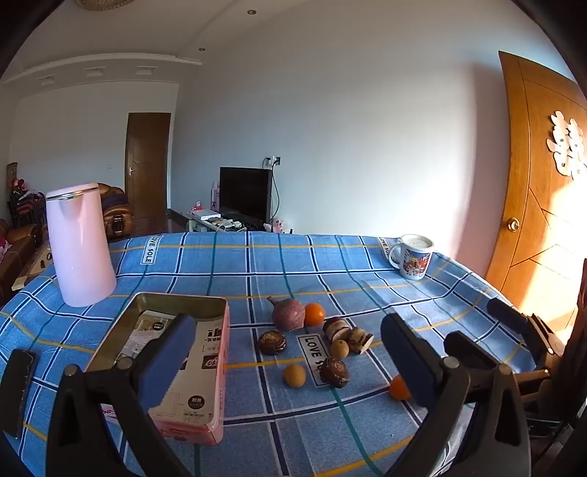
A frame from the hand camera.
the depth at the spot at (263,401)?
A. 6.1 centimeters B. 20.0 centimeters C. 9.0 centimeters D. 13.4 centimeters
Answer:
B
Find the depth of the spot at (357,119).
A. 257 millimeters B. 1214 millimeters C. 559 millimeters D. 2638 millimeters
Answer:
B
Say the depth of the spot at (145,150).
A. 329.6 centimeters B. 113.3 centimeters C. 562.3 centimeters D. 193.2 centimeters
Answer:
A
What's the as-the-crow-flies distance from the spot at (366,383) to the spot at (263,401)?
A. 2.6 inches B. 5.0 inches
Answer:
B
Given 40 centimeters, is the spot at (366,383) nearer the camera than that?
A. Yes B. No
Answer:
A
